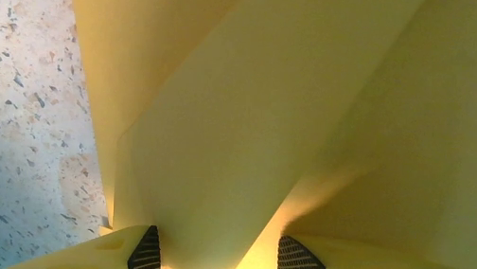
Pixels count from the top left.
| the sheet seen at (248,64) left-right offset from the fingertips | 4 millimetres right. |
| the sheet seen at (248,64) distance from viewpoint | 74 millimetres. |
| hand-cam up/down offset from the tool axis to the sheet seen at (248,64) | 47 millimetres up. |
